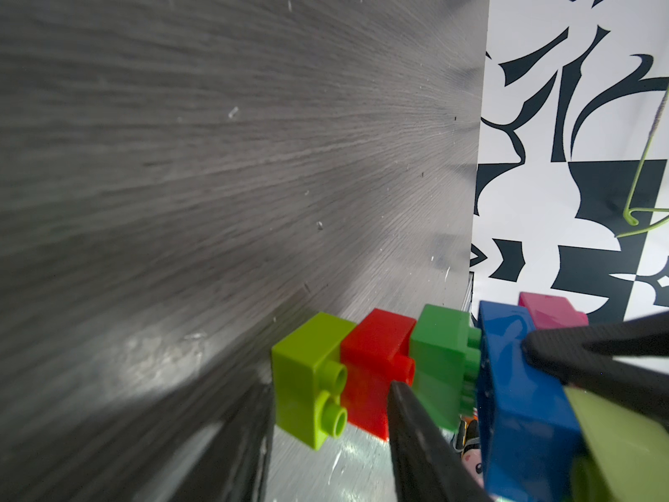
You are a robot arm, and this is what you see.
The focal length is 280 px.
<question>So how far away from us is the blue brick seen at (524, 390) in this picture? Use a full sentence.</question>
<answer>The blue brick seen at (524, 390) appears at a camera distance of 0.083 m.</answer>
<question>From the camera, how far is pixel (494, 451)? Use a full sentence.</question>
<answer>The estimated depth of pixel (494, 451) from the camera is 0.082 m.</answer>
<question>Is the red brick seen at (377, 370) farther from the camera than the pink brick seen at (551, 312), or is it the other way around? Use a full sentence.</question>
<answer>Of the red brick seen at (377, 370) and the pink brick seen at (551, 312), the one farther from the camera is the pink brick.</answer>
<question>What is the depth separation between pixel (226, 469) and pixel (516, 168), the farther of the two? Use a full sentence.</question>
<answer>The distance from the camera to pixel (516, 168) exceeds that to pixel (226, 469) by 0.545 m.</answer>
<question>How far from the camera would you say pixel (340, 411) is? Use a full sentence.</question>
<answer>The camera's distance to pixel (340, 411) comes out to 0.094 m.</answer>
